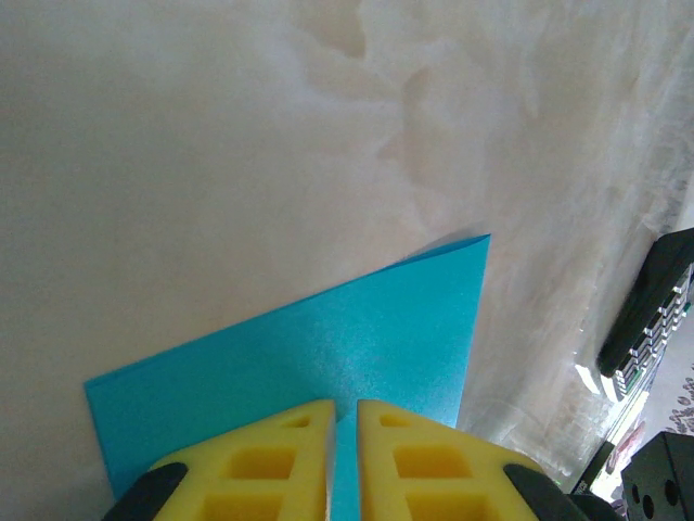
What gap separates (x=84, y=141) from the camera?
46mm

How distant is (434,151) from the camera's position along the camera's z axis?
3.55 inches

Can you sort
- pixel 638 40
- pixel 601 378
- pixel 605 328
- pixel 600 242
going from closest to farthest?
pixel 638 40 → pixel 600 242 → pixel 605 328 → pixel 601 378

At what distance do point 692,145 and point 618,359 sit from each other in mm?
151

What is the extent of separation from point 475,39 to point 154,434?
9.5cm

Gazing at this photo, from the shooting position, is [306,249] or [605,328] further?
[605,328]

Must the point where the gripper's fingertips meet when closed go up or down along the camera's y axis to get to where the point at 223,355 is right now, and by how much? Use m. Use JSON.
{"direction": "up", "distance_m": 0.020}

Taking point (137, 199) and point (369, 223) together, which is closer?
point (137, 199)

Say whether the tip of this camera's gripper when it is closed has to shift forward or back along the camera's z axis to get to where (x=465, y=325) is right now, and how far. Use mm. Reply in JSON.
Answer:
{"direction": "forward", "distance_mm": 31}

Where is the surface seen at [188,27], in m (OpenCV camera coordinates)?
(-0.018, -0.028, 0.050)

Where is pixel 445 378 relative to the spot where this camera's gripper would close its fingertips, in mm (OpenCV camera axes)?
(31, 0, 34)

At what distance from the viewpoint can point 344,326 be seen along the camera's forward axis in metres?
0.087

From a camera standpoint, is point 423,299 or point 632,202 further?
point 632,202

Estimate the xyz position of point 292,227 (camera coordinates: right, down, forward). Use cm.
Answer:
(-0.8, -0.6, 7.0)

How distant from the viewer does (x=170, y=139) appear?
0.173ft

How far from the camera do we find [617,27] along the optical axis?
0.137 m

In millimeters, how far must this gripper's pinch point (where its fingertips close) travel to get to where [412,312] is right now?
30

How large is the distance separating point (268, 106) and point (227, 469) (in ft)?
0.182

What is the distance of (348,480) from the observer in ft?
0.360

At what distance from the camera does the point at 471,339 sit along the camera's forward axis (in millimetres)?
130

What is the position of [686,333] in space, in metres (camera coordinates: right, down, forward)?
(0.469, 0.094, 0.570)

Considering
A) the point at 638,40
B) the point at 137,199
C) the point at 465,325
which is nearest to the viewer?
the point at 137,199

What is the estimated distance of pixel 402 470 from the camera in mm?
72

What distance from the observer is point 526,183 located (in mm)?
126

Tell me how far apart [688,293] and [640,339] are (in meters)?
0.074

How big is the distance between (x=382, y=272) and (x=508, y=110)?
0.054 m

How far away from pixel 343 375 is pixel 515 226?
0.242 ft
